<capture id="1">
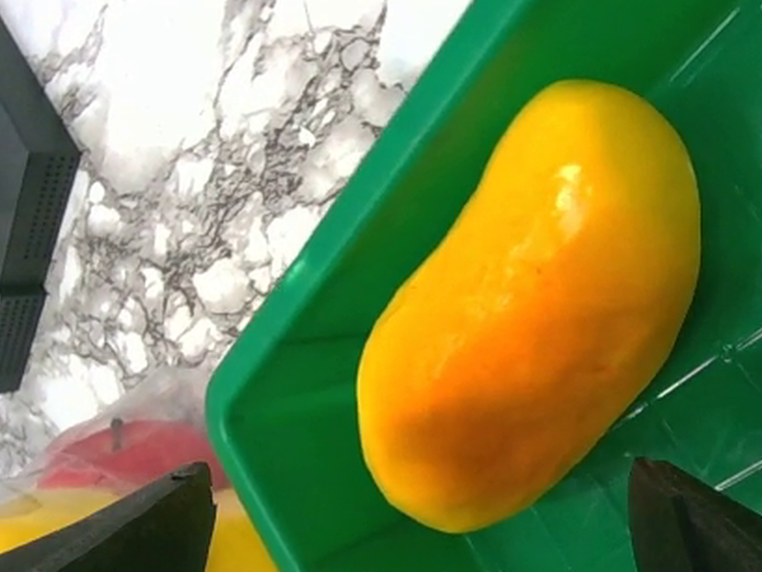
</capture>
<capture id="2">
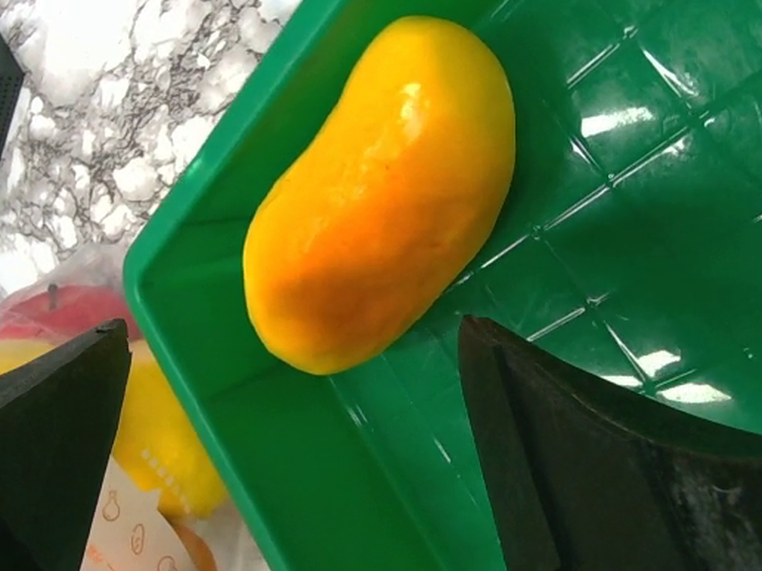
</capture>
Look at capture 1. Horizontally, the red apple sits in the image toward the left.
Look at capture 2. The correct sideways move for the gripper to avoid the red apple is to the right.
